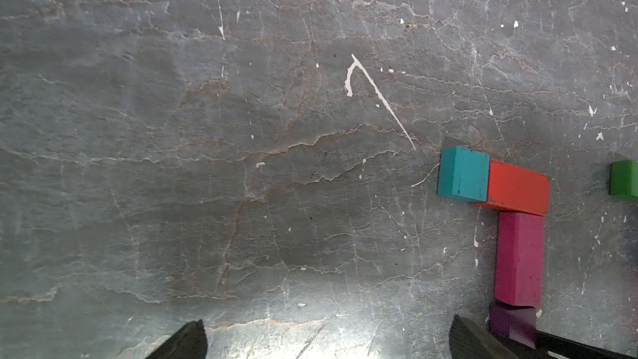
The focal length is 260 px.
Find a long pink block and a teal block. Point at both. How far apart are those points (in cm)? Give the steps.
Long pink block: at (518, 265), depth ≈ 17.9 cm
Teal block: at (465, 165), depth ≈ 16.7 cm
Difference in the image plane ≈ 7.8 cm
Depth difference = 17.9 - 16.7 = 1.2 cm
Straight-line distance = √(difference in the image plane² + depth difference²) = √(7.8² + 1.2²) = 7.9 cm
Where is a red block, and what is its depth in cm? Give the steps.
Position in the image: (516, 185)
Edges: (509, 211), (521, 168)
Apparent size = √((521 - 509)² + (211 - 168)²) = 45 px
Real size ≈ 3.1 cm
Depth = focal length × real size / apparent size = 260 × 3.1 / 45 = 17.9 cm
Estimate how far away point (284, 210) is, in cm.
14.3
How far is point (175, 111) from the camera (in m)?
0.128
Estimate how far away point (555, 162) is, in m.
0.218
